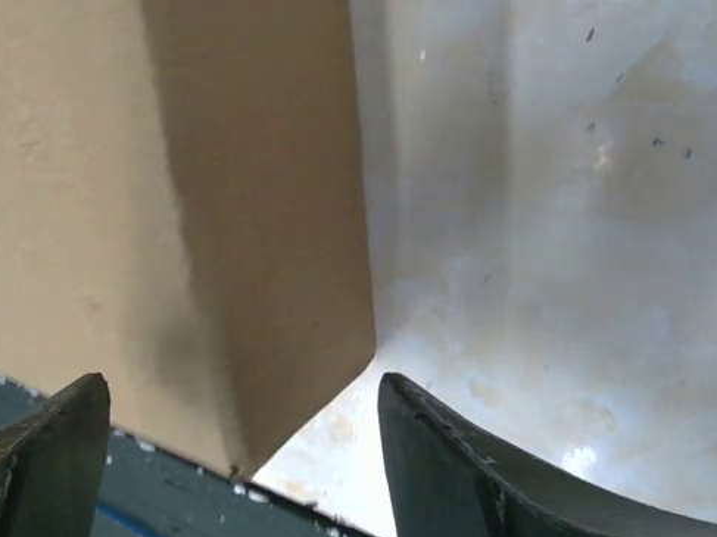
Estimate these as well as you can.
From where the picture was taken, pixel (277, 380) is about 15 cm away.
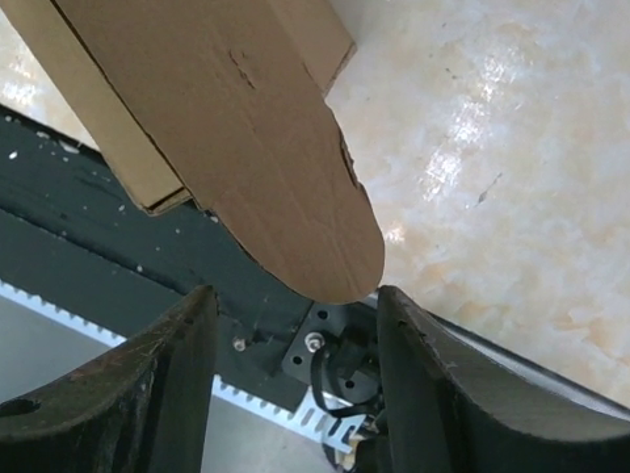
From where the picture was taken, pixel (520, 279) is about 37 cm away.
